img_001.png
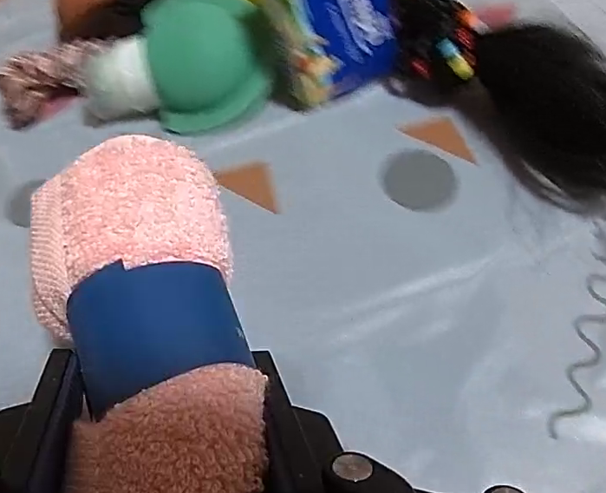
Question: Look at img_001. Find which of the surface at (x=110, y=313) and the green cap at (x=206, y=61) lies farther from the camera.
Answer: The green cap at (x=206, y=61)

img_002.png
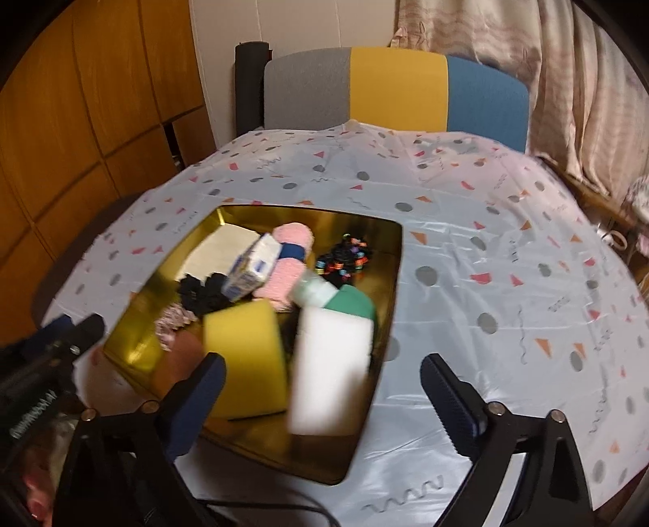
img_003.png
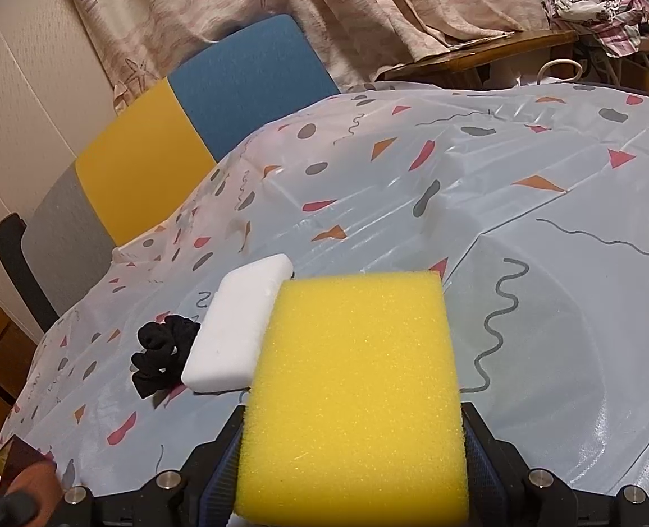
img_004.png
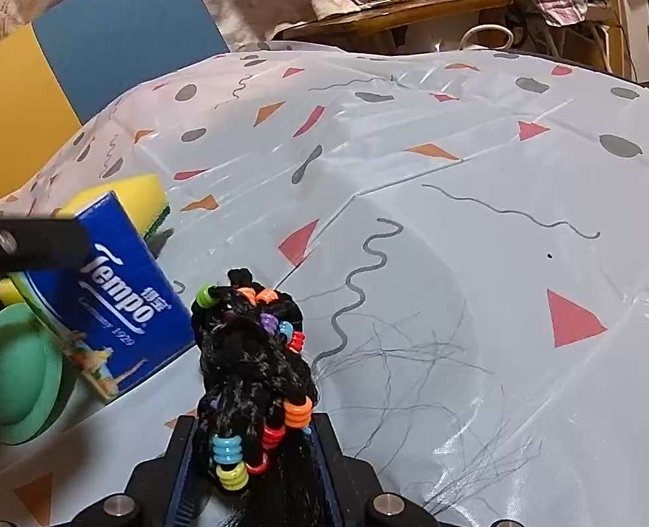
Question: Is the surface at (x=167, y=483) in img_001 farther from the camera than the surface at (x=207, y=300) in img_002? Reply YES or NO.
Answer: NO

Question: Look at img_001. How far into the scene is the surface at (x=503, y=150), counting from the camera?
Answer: 21.6 centimetres

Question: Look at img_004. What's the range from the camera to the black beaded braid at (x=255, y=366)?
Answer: 9.6 centimetres

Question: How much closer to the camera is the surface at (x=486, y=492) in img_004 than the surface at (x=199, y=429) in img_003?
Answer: 8.5 centimetres

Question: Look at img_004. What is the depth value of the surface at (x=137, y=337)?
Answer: 15.2 centimetres

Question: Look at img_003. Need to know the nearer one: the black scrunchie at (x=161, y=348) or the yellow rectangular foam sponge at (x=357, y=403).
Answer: The yellow rectangular foam sponge

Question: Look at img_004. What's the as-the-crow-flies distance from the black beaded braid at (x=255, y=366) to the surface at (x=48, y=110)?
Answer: 93.2 centimetres

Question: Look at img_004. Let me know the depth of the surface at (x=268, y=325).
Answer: 11.2 centimetres

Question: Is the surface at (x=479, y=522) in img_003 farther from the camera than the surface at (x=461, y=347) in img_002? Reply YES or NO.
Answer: NO

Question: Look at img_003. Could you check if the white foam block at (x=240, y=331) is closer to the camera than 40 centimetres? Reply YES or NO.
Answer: YES

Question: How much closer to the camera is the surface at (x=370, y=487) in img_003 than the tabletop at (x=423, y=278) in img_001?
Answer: 10.8 centimetres

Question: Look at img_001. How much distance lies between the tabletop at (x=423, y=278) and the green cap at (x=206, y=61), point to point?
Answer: 13.2 centimetres

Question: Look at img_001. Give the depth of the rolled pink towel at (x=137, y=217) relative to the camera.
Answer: 11.1 centimetres

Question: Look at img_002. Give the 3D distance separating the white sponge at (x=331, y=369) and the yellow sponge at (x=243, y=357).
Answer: 7.6 centimetres

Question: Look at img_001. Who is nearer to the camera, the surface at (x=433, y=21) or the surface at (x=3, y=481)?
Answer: The surface at (x=3, y=481)

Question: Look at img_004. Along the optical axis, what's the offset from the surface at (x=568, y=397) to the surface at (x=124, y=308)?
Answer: 4.2 centimetres

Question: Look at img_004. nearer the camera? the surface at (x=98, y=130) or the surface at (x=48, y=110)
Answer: The surface at (x=98, y=130)

